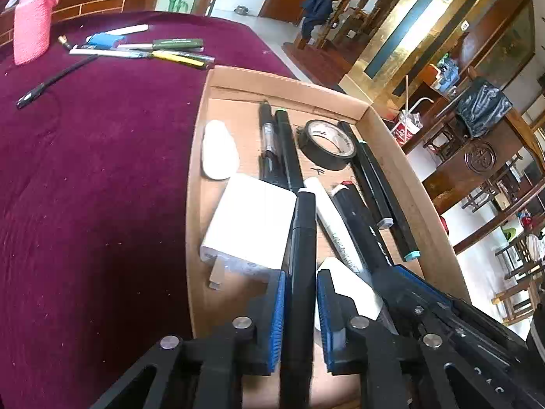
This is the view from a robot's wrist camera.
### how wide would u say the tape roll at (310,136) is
0.055 metres

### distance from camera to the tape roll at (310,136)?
0.218 metres

